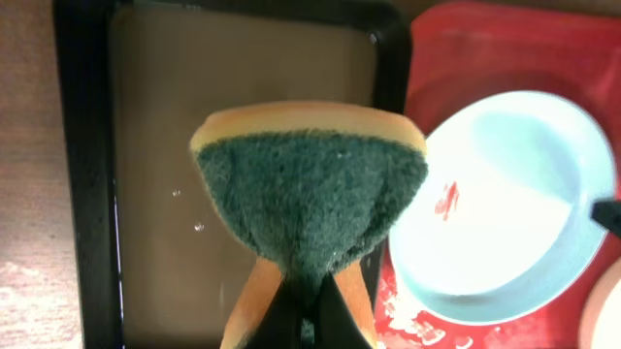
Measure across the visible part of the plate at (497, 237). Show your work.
Actual size ~ 19.1 cm
Edges: (461, 323), (554, 94)
Apparent size = sqrt((554 - 461)**2 + (323 - 94)**2) = 247 px
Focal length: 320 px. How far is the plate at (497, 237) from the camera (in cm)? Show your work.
Depth = focal length * actual size / apparent size = 320 * 19.1 / 247 = 24.7 cm
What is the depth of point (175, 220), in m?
0.223
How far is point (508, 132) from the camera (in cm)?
24.1
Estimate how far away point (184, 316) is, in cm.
24.1
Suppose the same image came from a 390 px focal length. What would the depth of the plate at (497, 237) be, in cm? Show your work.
Depth = focal length * actual size / apparent size = 390 * 19.1 / 247 = 30.2 cm
